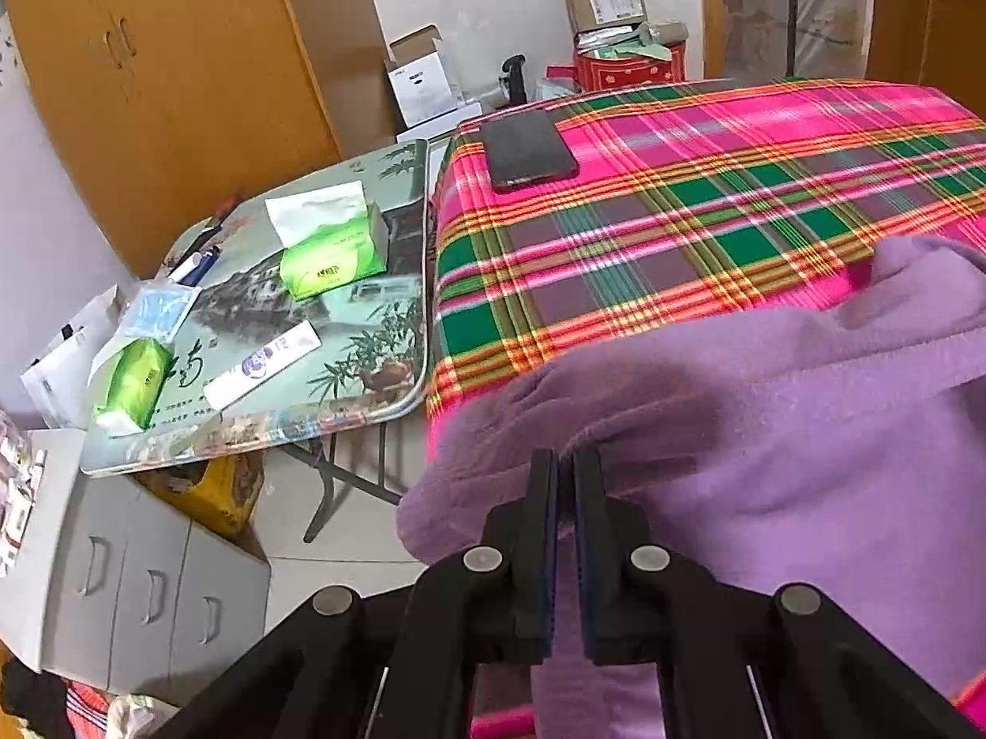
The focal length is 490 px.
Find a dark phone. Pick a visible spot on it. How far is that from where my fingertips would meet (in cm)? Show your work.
Where the fingertips would meet: pixel (565, 461), depth ≈ 13.1 cm
Dark phone: pixel (524, 146), depth ≈ 44.0 cm
Ahead = object depth - fingertip depth = 44.0 - 13.1 = 30.9 cm
Right of the fingertips ≈ -4.0 cm
Down from the fingertips ≈ -21.6 cm
Total distance = sqrt(ahead^2 + right^2 + down^2) = sqrt(30.9^2 + (-4.0)^2 + (-21.6)^2) = 37.9 cm
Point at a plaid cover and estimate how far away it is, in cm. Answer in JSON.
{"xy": [713, 196], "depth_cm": 36.7}
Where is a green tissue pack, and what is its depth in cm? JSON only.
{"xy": [340, 253], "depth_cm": 52.3}
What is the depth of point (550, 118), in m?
0.495
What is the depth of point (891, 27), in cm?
123.2
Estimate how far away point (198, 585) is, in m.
0.625
